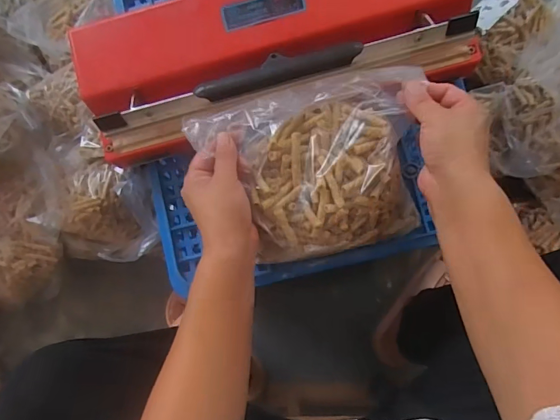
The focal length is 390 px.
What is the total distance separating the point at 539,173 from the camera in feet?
2.022

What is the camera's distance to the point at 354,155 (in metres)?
0.390

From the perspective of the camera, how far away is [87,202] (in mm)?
649

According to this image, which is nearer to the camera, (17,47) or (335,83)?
(335,83)

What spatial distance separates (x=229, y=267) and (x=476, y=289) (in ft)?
0.673

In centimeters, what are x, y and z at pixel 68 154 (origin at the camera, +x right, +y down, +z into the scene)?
(-36.7, -9.4, 69.2)

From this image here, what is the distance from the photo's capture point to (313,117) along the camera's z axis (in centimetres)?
40.6

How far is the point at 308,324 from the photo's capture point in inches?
29.44

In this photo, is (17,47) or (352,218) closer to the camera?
(352,218)

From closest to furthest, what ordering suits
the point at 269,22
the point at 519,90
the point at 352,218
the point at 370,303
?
the point at 352,218, the point at 269,22, the point at 519,90, the point at 370,303

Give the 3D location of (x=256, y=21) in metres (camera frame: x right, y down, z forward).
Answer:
(-0.025, -0.198, 0.433)

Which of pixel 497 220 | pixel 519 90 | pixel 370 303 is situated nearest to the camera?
pixel 497 220

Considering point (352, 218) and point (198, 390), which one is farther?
point (352, 218)

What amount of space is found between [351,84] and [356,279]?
436 millimetres

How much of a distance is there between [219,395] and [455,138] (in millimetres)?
294

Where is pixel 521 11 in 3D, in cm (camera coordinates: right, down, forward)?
(41.6, -33.8, 70.2)

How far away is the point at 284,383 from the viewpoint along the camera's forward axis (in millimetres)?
721

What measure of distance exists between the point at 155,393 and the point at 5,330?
2.236 feet

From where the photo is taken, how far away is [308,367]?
28.75 inches

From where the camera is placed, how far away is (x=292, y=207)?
15.27 inches

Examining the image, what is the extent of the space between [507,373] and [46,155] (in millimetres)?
735

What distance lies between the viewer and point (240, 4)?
430 mm

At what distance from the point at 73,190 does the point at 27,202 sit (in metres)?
0.098
